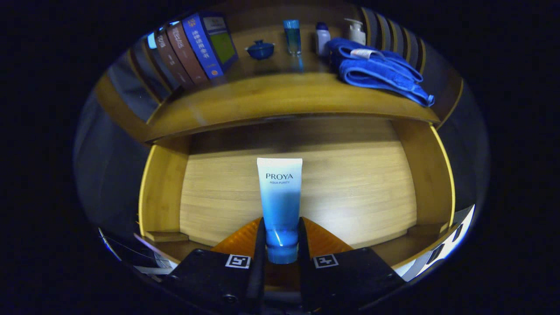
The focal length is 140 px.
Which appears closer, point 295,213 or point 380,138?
point 295,213

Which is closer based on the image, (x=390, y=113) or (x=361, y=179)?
(x=390, y=113)

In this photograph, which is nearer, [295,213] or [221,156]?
[295,213]

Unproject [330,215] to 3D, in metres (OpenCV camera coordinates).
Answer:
(0.076, 0.095, 0.206)

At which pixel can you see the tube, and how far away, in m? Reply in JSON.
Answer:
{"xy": [279, 201], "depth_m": 0.127}

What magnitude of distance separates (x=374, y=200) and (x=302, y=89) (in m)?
0.233

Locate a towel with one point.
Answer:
[376, 70]

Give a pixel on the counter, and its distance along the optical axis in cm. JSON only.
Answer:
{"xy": [271, 94], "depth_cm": 16.9}

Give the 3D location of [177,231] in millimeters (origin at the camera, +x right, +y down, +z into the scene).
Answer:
(-226, 168, 208)

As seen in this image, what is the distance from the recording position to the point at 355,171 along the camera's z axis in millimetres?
229

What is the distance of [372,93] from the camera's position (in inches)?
5.93

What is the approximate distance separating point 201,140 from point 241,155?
126mm

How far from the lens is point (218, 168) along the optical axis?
10.38 inches

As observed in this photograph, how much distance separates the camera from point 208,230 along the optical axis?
0.708 feet

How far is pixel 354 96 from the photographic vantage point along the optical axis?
150 mm

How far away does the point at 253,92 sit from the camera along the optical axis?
0.579 ft

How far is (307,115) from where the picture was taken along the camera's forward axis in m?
0.147

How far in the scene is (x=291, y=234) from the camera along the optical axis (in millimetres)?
120

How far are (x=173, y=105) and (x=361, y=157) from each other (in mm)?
395

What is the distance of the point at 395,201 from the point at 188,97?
0.463m

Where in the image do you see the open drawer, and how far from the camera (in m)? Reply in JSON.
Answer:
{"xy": [358, 183], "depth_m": 0.220}
